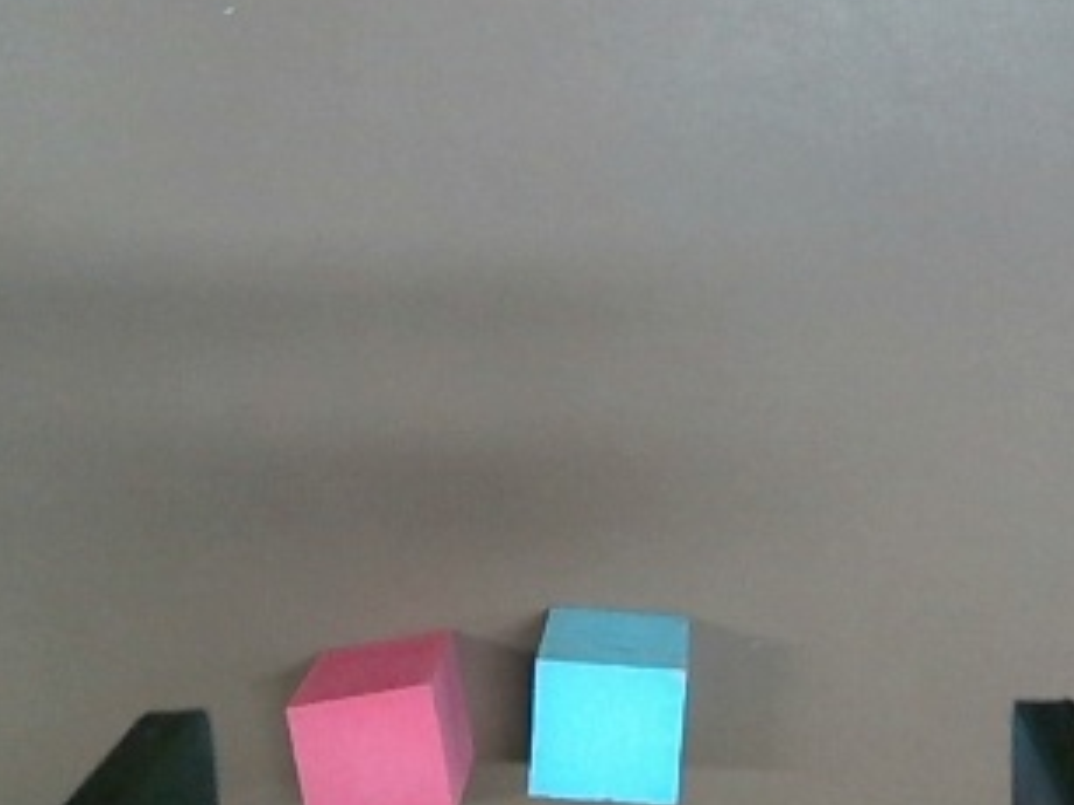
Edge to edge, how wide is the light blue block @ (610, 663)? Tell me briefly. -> Side to side, the width of the light blue block @ (610, 663) is about 0.059 m.
